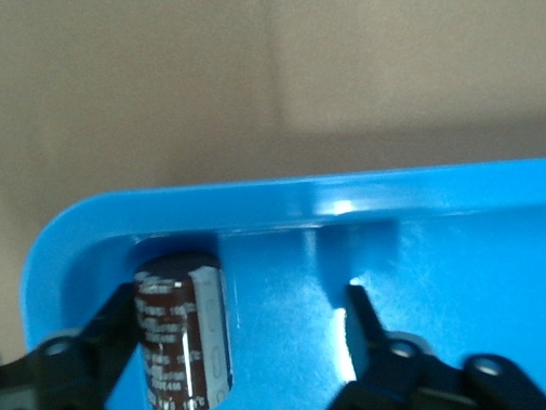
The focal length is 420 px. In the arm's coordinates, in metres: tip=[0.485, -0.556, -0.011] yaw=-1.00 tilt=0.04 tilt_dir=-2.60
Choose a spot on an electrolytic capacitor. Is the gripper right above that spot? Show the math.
Electrolytic capacitor: pixel (180, 334)
Where the gripper would land: (242, 313)
Offset right in the picture ≈ -0.017 m
Offset up in the picture ≈ 0.013 m (measured in the arm's xy plane; from this camera angle, the point appears below the landing spot)
Picture right, in the arm's axes = (cos(yaw), sin(yaw)) = (cos(-1.00), sin(-1.00)) = (0.540, -0.841)
Picture up, in the arm's axes = (-sin(yaw), cos(yaw)) = (0.841, 0.540)
Move = offset right × picture right + offset up × picture up = -0.017 × (0.540, -0.841) + 0.013 × (0.841, 0.540) = (0.002, 0.021) m
Target = tip + move = (0.485, -0.556) + (0.002, 0.021) = (0.487, -0.535) m
Length of the move = √(0.002² + 0.021²) = 0.021 m
Lined up (within 0.02 m)? 0.021 ≥ 0.02, so no
